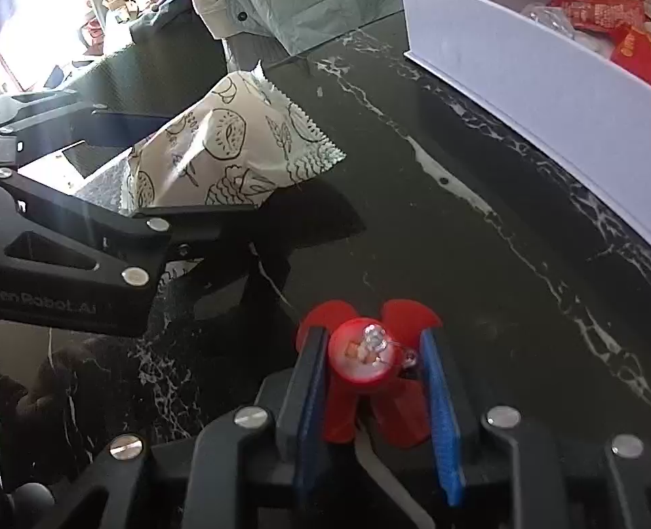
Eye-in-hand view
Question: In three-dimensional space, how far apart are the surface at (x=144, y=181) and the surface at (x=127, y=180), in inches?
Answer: about 0.5 inches

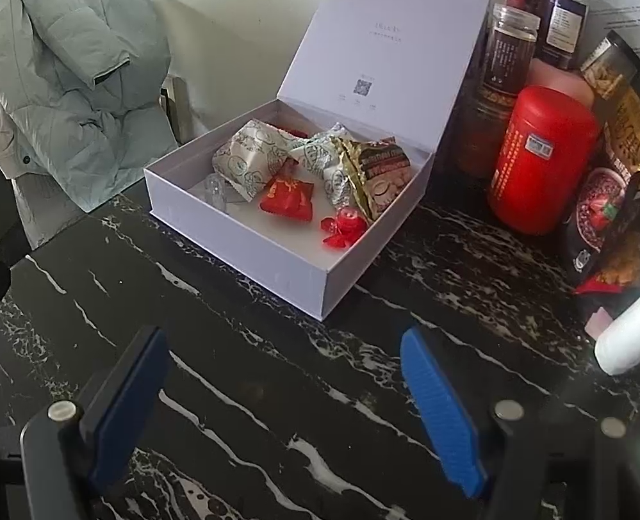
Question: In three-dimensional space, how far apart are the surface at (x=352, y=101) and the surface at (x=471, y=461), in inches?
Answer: about 17.6 inches

